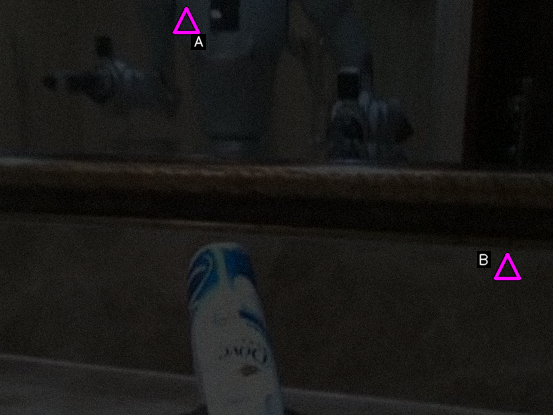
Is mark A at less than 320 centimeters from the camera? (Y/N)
Y.
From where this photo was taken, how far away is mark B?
Estimated at 49.8 centimeters.
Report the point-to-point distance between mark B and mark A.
About 98.0 centimeters apart.
